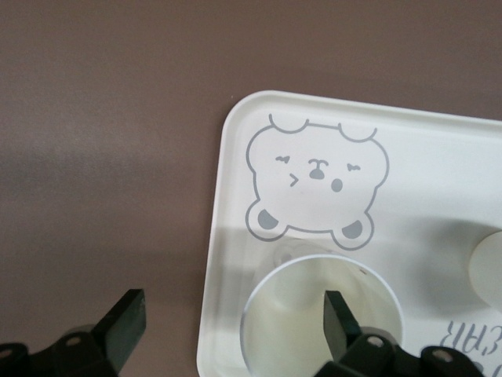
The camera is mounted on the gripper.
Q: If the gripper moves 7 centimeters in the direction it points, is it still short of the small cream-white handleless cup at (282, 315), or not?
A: no
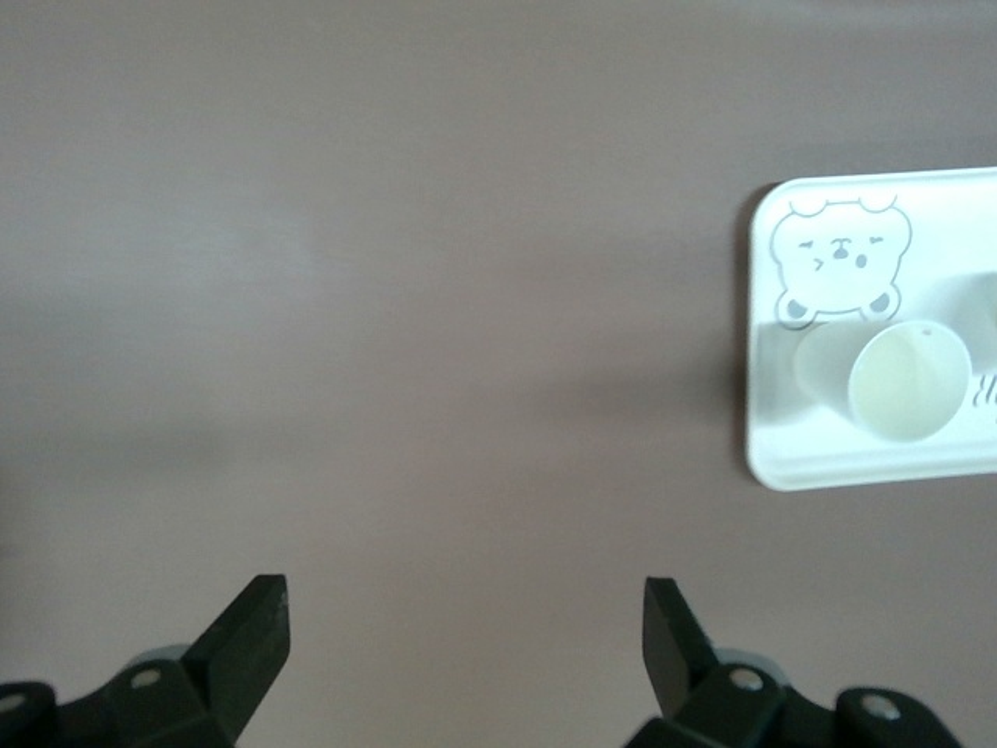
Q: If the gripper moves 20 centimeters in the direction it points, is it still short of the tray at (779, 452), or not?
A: yes
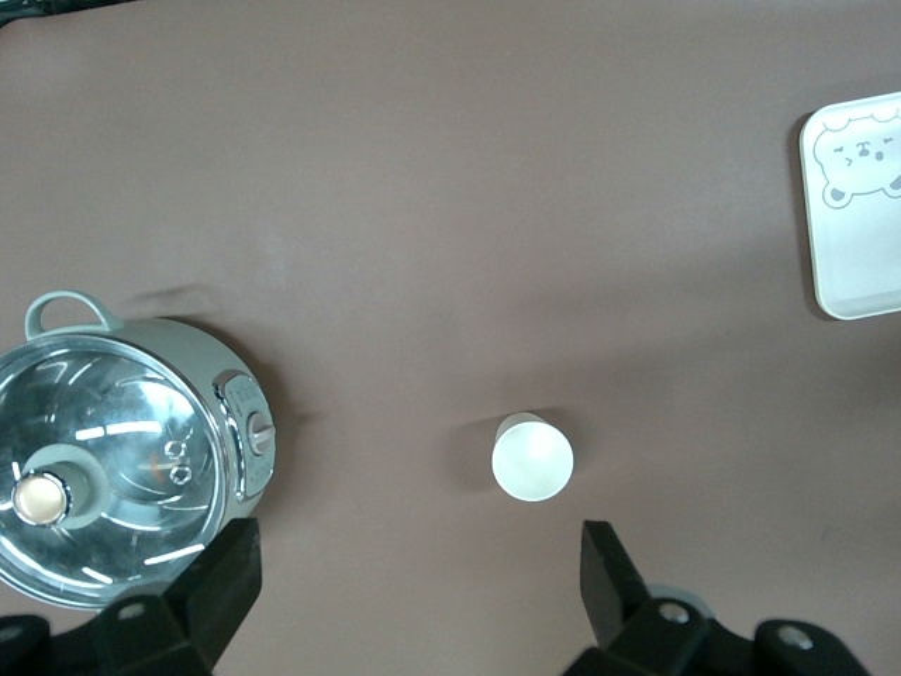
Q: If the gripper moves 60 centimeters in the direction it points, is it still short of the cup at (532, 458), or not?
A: no
